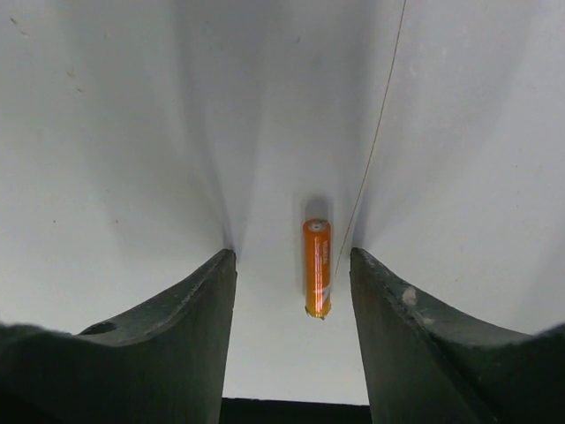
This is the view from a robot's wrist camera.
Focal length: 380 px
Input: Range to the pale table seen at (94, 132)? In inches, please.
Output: 5.0 inches.
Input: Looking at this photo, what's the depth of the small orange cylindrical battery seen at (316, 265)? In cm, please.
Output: 14.9 centimeters.
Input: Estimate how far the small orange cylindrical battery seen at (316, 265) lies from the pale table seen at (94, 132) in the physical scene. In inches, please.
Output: 3.6 inches.
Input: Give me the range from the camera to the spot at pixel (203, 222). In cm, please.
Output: 14.5 centimeters.
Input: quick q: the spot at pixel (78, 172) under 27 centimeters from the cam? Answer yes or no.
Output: Yes.
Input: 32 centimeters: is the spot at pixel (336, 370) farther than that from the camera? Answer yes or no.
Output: No.
